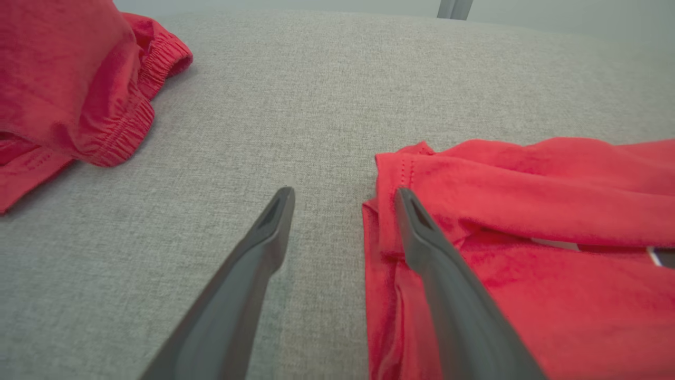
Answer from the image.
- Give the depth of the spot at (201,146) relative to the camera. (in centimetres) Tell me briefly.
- Depth: 16.0 centimeters.
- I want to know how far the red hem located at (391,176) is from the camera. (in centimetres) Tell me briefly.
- That's 11.6 centimeters.
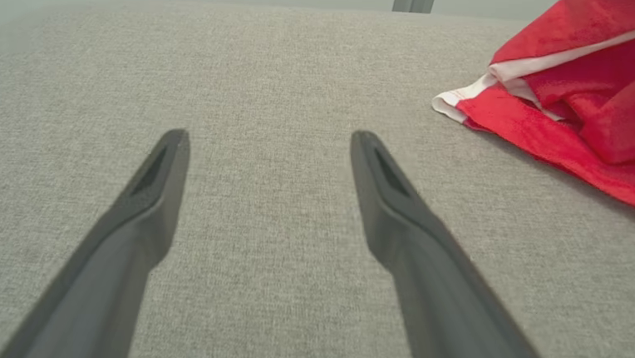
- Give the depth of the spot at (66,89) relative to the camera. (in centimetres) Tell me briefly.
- Depth: 27.1 centimeters.
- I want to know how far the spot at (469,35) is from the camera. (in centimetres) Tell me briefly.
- That's 38.6 centimeters.
